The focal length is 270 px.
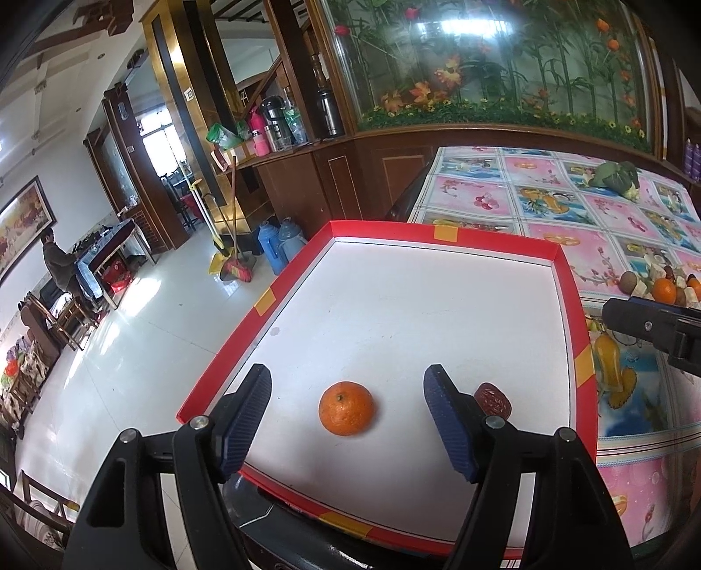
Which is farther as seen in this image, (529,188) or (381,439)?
(529,188)

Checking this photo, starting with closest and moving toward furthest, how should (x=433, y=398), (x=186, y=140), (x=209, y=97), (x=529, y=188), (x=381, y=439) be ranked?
1. (x=433, y=398)
2. (x=381, y=439)
3. (x=529, y=188)
4. (x=209, y=97)
5. (x=186, y=140)

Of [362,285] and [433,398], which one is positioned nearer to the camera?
[433,398]

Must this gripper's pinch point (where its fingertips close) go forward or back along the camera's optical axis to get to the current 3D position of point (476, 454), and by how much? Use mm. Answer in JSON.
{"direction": "back", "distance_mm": 69}

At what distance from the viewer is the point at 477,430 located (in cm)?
6.9

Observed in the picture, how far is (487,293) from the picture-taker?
0.213 metres

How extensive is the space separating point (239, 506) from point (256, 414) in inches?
4.28

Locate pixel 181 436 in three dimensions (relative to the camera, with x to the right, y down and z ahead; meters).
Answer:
(-0.050, 0.042, 0.062)

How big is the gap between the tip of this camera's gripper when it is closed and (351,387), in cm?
2.2

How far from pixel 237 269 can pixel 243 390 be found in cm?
193.4

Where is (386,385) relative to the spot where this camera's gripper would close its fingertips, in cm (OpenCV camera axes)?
(2.6, 2.4, 4.1)

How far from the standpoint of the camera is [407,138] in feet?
3.792

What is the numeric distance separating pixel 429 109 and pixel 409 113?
0.107 meters

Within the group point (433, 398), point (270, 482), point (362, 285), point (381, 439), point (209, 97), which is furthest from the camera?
point (209, 97)

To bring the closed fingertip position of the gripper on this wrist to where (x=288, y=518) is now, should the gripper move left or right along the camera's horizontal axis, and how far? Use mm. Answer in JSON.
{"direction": "left", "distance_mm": 35}

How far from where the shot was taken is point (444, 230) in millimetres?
256

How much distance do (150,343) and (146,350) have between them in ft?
0.213

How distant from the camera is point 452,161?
1.637 ft

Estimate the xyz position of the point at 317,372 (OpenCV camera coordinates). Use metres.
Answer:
(-0.022, 0.055, 0.191)

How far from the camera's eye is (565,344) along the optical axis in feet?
0.517

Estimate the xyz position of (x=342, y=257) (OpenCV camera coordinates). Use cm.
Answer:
(-0.5, -4.3, 29.3)

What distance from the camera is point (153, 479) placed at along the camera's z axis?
0.052 meters

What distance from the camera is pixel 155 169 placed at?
248.7cm

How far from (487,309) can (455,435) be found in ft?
0.505

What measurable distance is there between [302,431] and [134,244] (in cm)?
395.5

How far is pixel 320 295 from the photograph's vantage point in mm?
253

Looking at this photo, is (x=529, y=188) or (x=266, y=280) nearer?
(x=529, y=188)
